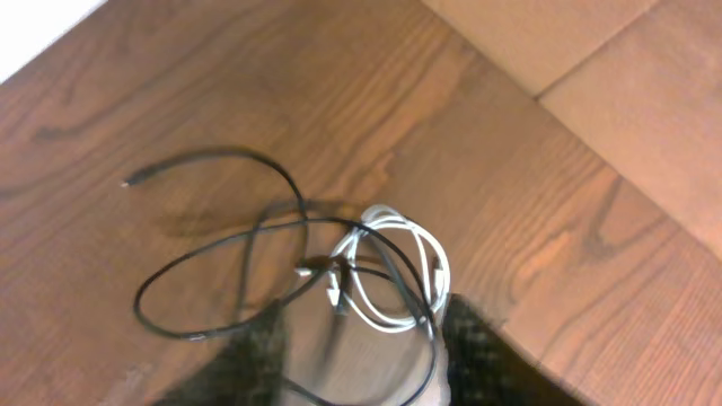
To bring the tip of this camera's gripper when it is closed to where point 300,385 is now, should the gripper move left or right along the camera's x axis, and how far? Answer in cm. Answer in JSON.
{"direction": "left", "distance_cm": 5.3}

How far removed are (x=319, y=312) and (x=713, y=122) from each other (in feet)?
1.214

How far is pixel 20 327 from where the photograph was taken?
0.334 meters

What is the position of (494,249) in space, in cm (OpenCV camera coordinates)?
(14.1, 5.0, 37.7)

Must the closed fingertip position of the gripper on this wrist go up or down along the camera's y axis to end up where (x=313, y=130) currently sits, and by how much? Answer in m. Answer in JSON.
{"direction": "up", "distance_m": 0.110}

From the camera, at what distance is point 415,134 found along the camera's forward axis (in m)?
0.393

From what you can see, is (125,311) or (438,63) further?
(438,63)

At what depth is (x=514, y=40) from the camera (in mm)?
365

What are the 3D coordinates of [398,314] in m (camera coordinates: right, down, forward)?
(0.041, 0.111, 0.359)

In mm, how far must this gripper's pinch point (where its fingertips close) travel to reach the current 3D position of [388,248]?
277

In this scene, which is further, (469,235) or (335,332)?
(469,235)

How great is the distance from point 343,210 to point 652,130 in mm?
299

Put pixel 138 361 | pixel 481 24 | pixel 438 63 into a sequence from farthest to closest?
pixel 438 63
pixel 481 24
pixel 138 361

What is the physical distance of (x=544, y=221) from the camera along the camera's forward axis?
0.386 m

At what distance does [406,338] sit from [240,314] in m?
0.162

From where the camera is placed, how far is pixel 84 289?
0.344 metres

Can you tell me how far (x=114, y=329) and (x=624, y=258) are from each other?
0.516 m

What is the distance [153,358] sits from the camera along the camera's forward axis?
33.7 cm

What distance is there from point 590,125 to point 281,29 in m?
0.348

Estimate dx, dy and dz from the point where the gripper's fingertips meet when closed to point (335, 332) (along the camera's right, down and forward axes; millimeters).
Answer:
(-21, 91, 257)

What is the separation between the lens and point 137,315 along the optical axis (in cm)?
34.3

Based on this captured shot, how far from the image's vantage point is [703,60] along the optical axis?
26.2cm

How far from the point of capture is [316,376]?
1.129ft

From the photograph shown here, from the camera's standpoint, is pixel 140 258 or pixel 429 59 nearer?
pixel 140 258

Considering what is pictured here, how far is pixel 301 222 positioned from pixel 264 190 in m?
0.051

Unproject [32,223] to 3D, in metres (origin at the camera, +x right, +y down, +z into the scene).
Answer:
(-0.315, 0.022, 0.351)

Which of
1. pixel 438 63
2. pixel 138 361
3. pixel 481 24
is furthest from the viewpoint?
pixel 438 63
